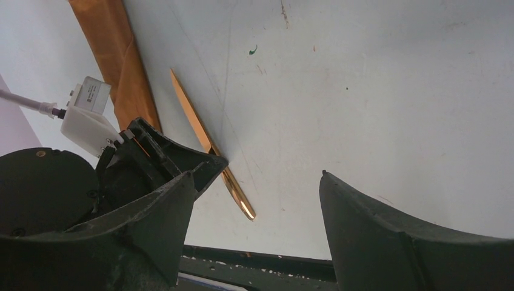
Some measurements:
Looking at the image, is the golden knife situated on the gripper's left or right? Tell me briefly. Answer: With the gripper as reference, the golden knife sits to the left.
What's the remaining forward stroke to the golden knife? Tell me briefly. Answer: The approach-axis offset between the TCP and the golden knife is 130 mm.
